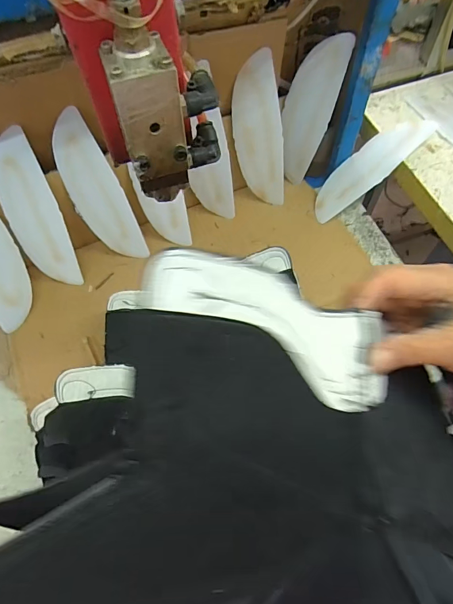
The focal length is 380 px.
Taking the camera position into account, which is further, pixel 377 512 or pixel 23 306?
pixel 23 306

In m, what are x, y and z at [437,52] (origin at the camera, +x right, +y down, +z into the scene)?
(0.368, -0.434, 0.659)

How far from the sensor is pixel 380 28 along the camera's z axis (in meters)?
0.461

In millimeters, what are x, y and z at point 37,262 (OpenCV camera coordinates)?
(-280, -59, 562)

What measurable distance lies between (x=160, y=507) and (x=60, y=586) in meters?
0.056

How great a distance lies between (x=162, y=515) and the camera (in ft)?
0.611

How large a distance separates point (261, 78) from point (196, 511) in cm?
53.4

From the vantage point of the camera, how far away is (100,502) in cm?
18.0

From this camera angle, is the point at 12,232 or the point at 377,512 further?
the point at 12,232

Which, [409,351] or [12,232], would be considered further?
[12,232]

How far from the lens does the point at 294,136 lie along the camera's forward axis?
0.616 metres

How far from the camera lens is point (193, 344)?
188 mm

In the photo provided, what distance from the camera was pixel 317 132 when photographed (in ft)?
1.959

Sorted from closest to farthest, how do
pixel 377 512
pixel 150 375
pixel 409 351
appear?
1. pixel 150 375
2. pixel 377 512
3. pixel 409 351

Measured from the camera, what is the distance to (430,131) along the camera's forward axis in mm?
603

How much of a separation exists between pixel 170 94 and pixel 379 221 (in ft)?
4.899

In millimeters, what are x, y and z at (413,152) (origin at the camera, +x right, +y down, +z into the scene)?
(295, -236, 598)

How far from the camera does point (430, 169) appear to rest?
587 millimetres

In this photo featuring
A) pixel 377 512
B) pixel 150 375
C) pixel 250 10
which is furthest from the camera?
pixel 250 10

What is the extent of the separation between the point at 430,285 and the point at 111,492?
0.213 m

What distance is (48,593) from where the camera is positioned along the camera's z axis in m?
0.177

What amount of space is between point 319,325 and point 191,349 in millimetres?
77

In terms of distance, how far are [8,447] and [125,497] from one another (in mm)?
392
